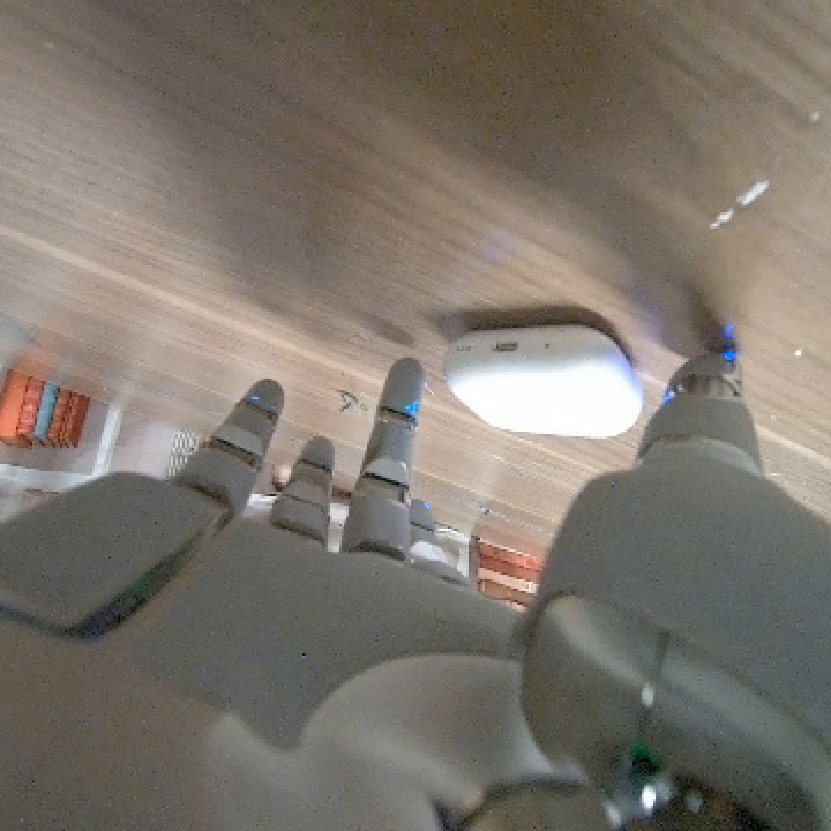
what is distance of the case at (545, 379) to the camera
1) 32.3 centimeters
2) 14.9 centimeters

2)

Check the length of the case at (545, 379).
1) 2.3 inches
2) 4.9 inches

1)

